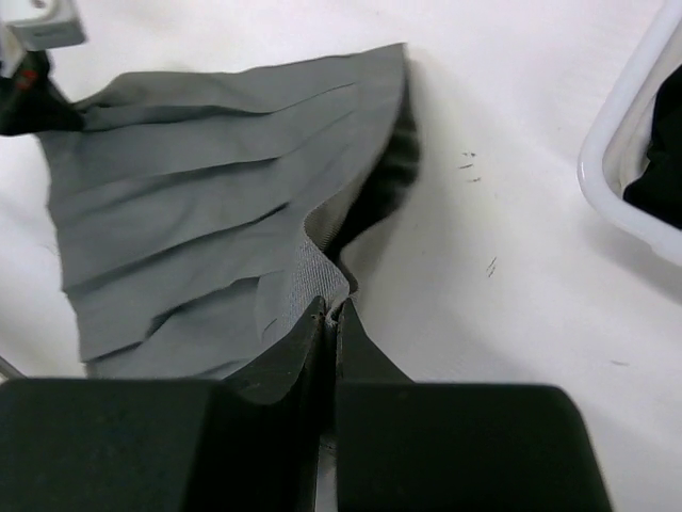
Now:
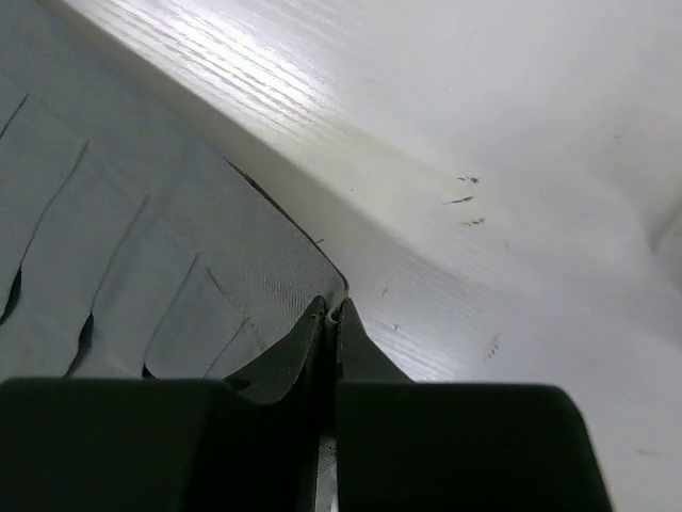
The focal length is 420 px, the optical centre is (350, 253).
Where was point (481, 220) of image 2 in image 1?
[478, 178]
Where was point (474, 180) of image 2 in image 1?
[473, 155]
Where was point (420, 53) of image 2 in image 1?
[438, 86]
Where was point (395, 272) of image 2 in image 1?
[423, 212]
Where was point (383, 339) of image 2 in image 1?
[413, 260]
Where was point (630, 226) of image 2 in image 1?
[574, 181]
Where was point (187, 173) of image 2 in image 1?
[303, 144]
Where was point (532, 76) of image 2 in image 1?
[502, 96]
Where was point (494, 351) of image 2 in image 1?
[492, 270]
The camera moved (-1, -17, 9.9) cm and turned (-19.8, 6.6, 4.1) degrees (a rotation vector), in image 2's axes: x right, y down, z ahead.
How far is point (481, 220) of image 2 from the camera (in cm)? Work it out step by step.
Same point in image 1: (478, 178)
Lens distortion: small
Corrected for the turn = (478, 178) rotated by (19.8, -6.6, -4.1) degrees = (428, 7)
Shift in y = 7 − 220 = -213 px
Pixels from centre = 7 − 253 = -246 px
Depth = (focal length × move down − pixels from centre × move ahead) / shift = (420 × (-17) − (-246) × 9.9) / (-213) = (-7140 − (-2435.4)) / (-213) = -4704.6 / (-213) = 22.1 cm
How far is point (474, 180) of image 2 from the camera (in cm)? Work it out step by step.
Same point in image 1: (473, 155)
Lens distortion: small
Corrected for the turn = (473, 155) rotated by (19.8, -6.6, -4.1) degrees = (423, -22)
Shift in y = -22 − 180 = -202 px
Pixels from centre = -22 − 253 = -275 px
Depth = (focal length × move down − pixels from centre × move ahead) / shift = (420 × (-17) − (-275) × 9.9) / (-202) = (-7140 − (-2722.5)) / (-202) = -4417.5 / (-202) = 21.9 cm
